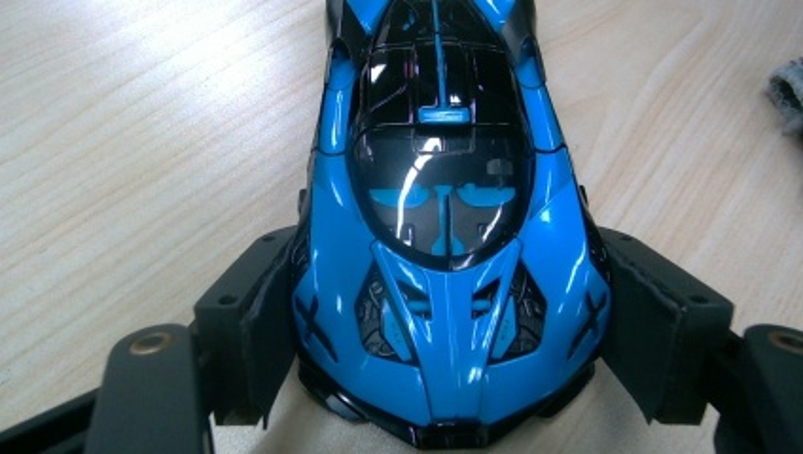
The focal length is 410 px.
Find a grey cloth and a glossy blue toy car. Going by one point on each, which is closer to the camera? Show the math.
Grey cloth: at (781, 82), depth ≈ 14.0 cm
Glossy blue toy car: at (449, 260), depth ≈ 7.8 cm
Comparison: 7.8 < 14.0
Closer to the camera: glossy blue toy car
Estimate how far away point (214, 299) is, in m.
0.06
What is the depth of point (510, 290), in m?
0.08
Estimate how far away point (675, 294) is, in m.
0.06
